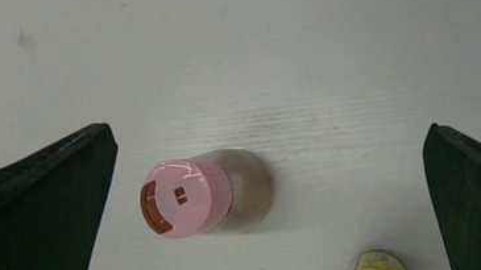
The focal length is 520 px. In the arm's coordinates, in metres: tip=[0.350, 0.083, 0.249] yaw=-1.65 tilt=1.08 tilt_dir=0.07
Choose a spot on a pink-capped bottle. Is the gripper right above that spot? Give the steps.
Pink-capped bottle: at (219, 190)
Going straight down, the gripper lands at: (362, 155)
Error right in the picture ≈ -0.077 m
Error up in the picture ≈ -0.021 m
Picture right, in the arm's axes = (cos(yaw), sin(yaw)) = (cos(-1.65), sin(-1.65)) = (-0.079, -0.997)
Picture up, in the arm's axes = (-sin(yaw), cos(yaw)) = (0.997, -0.079)
Move = error right × picture right + error up × picture up = -0.077 × (-0.079, -0.997) + (-0.021) × (0.997, -0.079) = (-0.015, 0.078) m
New position = tip + move = (0.350, 0.083) + (-0.015, 0.078) = (0.335, 0.161) m
Length of the move = √((-0.015)² + 0.078²) = 0.079 m
Lined up (within 0.02 m)? 0.079 ≥ 0.02, so no
